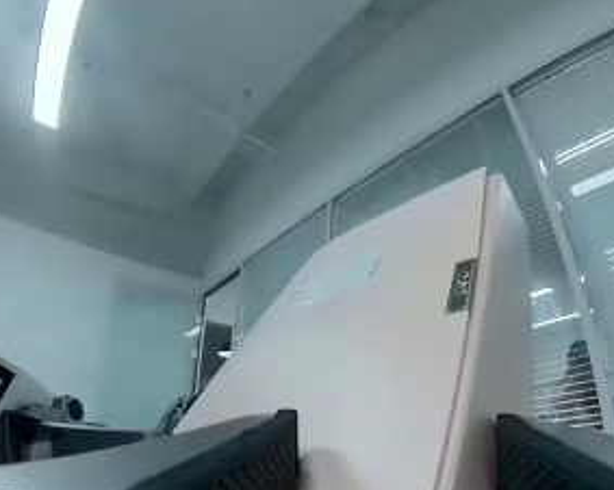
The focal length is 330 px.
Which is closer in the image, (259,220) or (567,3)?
(567,3)

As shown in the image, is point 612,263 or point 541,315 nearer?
point 612,263

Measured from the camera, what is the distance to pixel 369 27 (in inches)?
76.50

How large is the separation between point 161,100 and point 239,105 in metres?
0.65

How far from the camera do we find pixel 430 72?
4.912 feet

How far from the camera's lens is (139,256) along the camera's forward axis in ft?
10.20

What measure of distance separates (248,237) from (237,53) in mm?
1356

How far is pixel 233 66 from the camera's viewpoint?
2227 mm

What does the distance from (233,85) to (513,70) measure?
1944 mm

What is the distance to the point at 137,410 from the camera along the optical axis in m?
2.53

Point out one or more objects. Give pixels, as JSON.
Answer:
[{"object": "board", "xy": [385, 330]}]

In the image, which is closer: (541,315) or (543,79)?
(541,315)

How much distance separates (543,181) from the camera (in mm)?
866

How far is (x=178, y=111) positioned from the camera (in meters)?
2.60

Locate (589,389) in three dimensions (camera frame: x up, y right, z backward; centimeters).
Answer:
(-37.8, 69.7, -59.2)

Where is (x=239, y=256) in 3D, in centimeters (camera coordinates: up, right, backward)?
(-9.4, -53.8, -265.9)

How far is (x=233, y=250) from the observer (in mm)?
2840

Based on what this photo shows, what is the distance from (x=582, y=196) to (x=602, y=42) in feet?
2.16
